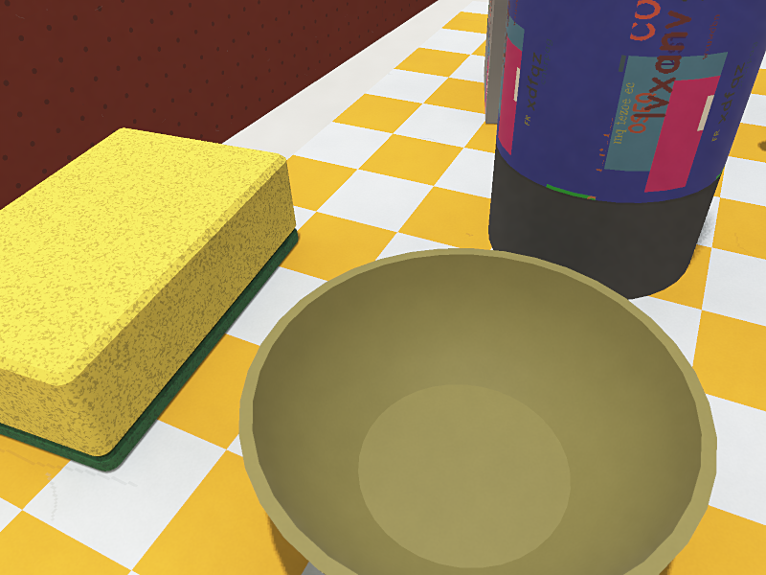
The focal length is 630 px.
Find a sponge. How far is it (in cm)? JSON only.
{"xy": [129, 284], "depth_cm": 17.4}
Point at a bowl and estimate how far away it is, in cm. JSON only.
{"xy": [476, 423], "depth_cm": 17.7}
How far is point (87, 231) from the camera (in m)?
0.194
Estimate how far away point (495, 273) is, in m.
0.185
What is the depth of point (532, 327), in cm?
18.4
